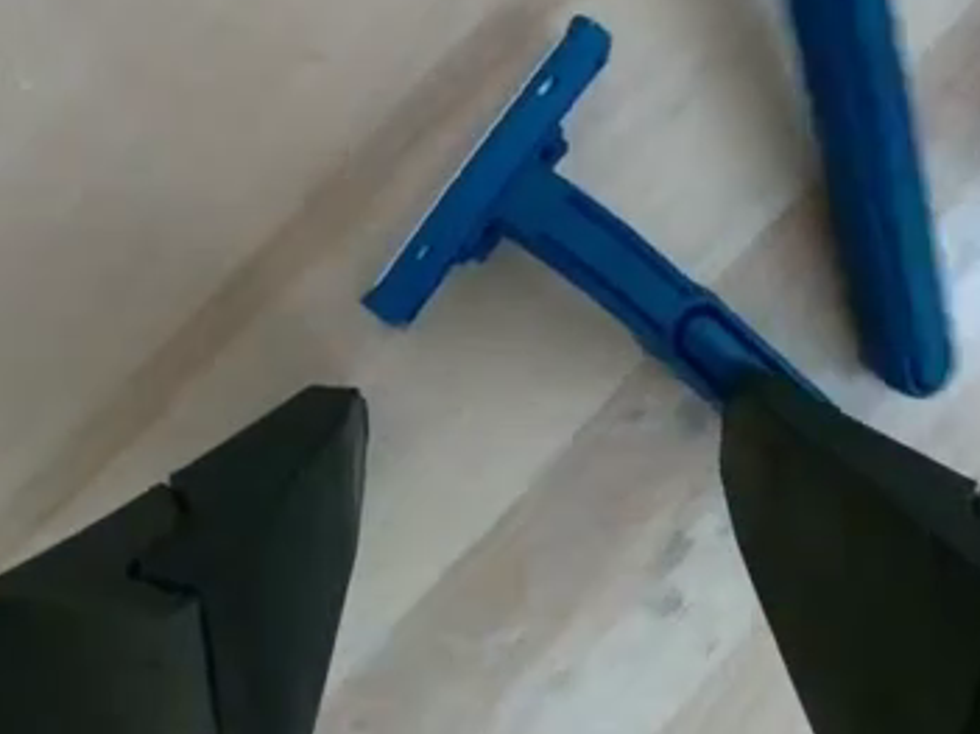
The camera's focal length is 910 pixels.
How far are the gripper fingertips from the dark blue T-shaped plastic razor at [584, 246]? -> 3 cm
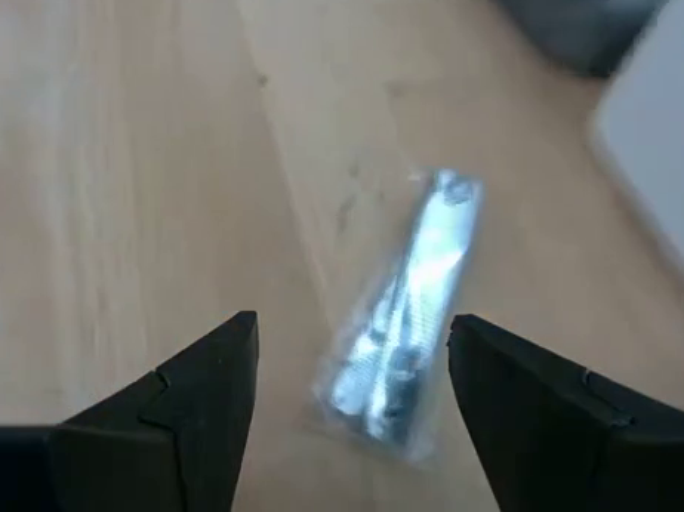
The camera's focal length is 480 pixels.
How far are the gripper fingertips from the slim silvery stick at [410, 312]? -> 3 cm
